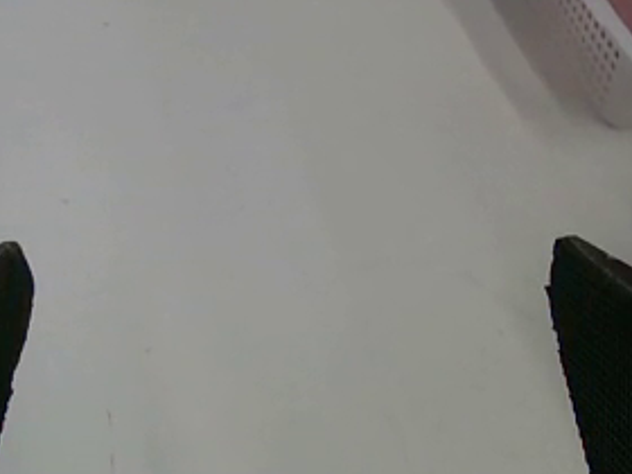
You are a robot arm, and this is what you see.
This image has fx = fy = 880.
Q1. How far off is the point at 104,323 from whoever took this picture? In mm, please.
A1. The depth is 535 millimeters.

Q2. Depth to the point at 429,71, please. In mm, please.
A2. Maybe 701 millimeters.

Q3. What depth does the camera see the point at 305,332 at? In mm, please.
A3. That's 555 millimeters.

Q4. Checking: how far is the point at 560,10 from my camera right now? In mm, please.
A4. I'd estimate 690 millimeters.

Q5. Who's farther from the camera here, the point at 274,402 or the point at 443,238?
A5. The point at 443,238 is more distant.

